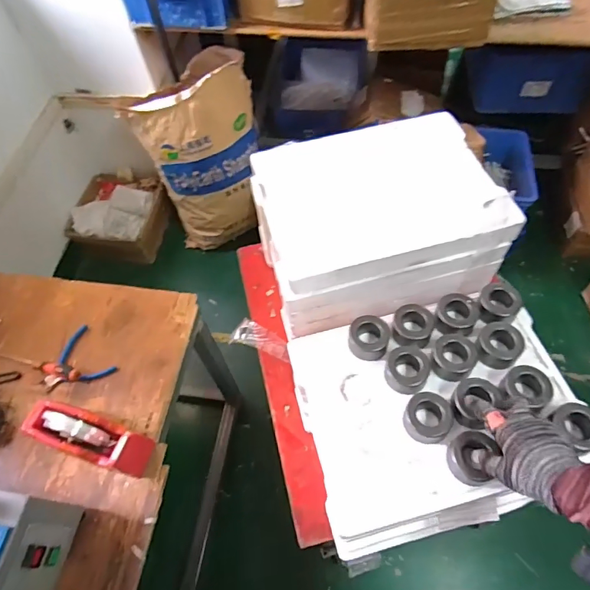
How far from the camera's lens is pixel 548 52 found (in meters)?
1.408

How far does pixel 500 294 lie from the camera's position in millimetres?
685

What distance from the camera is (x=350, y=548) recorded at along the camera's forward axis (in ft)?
2.151

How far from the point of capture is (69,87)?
1566mm

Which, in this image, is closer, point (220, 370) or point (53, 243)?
point (220, 370)

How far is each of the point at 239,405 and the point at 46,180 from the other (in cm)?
108.4

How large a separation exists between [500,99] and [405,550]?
156.1cm

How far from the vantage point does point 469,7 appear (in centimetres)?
108.1

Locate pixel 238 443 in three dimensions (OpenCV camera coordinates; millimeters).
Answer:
(-180, 469, 1393)

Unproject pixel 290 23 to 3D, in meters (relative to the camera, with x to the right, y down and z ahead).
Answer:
(-0.012, -0.754, 1.225)

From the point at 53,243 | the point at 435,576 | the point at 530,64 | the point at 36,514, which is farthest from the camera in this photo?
the point at 53,243

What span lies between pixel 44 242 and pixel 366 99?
131.6 cm

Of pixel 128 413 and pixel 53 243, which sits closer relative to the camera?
pixel 128 413

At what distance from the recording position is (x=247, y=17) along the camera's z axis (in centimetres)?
124.8

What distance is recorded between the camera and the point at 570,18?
1224 mm

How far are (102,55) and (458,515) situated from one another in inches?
71.12

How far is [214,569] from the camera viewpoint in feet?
3.991

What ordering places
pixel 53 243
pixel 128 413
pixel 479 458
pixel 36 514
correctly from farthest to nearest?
pixel 53 243 > pixel 128 413 > pixel 36 514 > pixel 479 458

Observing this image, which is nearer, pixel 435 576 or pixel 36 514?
pixel 36 514

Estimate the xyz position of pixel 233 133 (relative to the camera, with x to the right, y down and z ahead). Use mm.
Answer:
(-204, -535, 1454)

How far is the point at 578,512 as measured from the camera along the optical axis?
1.361ft

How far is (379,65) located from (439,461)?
1.725m

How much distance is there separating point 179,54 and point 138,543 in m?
1.700
